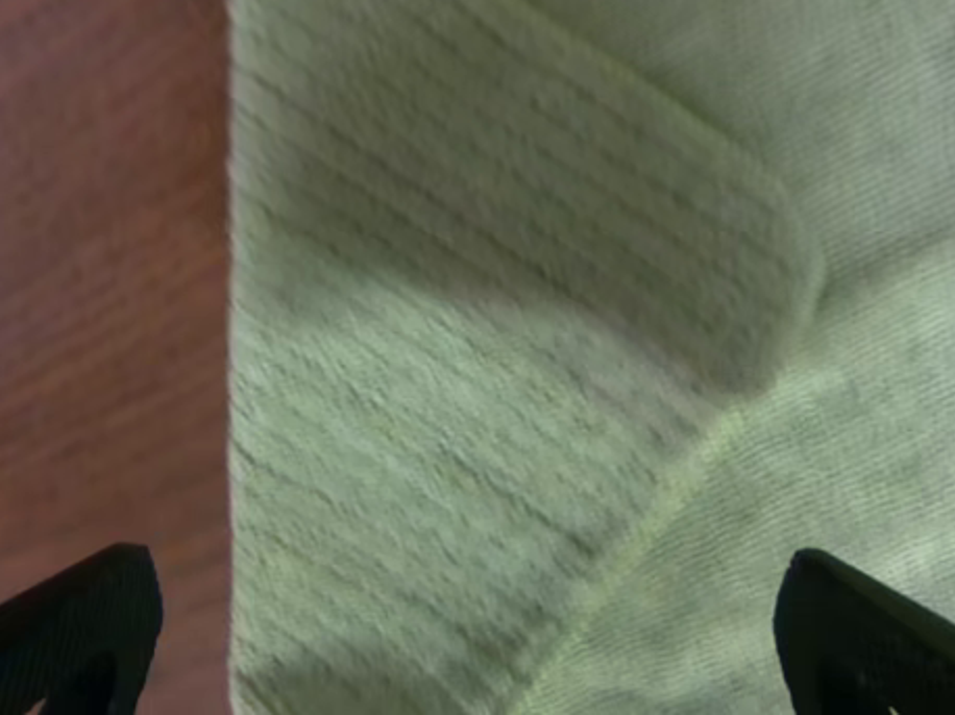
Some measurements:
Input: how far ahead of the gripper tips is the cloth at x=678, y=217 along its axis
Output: 79 millimeters
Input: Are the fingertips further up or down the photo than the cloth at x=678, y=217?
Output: down
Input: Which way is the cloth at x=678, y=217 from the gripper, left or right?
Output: right
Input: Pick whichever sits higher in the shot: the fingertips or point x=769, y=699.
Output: the fingertips
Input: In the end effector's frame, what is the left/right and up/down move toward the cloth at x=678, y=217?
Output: 50 millimeters to the right and 30 millimeters up
